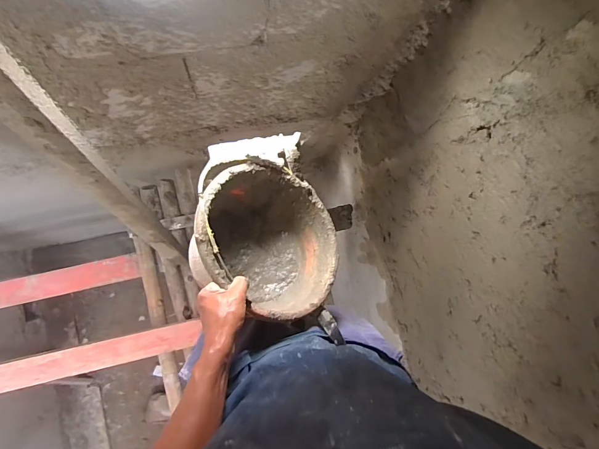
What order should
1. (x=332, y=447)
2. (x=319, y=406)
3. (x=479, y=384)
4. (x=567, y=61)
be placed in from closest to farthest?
(x=332, y=447) → (x=319, y=406) → (x=567, y=61) → (x=479, y=384)

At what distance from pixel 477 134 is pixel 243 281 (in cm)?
54.0

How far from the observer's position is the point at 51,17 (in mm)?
499

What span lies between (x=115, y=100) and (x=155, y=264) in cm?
65.2

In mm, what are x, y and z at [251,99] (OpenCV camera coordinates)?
(-128, -334, 927)

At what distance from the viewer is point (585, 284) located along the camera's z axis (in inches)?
21.08

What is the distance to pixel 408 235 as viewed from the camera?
106.6 centimetres

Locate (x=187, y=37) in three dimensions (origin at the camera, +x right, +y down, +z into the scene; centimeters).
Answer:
(-19.9, -33.2, 61.5)

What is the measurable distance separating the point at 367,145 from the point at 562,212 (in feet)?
2.445

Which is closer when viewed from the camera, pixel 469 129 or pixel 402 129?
pixel 469 129

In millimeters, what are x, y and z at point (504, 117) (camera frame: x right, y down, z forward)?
(365, -190, 617)

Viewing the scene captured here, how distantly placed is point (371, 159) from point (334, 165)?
435mm

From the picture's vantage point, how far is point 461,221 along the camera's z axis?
2.597 feet

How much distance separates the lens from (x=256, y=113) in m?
1.017

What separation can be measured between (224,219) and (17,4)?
1.440 feet

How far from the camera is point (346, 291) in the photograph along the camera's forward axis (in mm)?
1866

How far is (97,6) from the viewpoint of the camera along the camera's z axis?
49.9cm

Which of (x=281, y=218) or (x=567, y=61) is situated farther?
(x=281, y=218)

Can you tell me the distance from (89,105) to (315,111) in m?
0.614

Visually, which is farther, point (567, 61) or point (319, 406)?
point (567, 61)

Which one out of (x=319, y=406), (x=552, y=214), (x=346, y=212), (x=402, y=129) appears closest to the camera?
(x=319, y=406)

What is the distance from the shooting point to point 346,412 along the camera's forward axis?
0.310 metres

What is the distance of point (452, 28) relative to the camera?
69.5cm
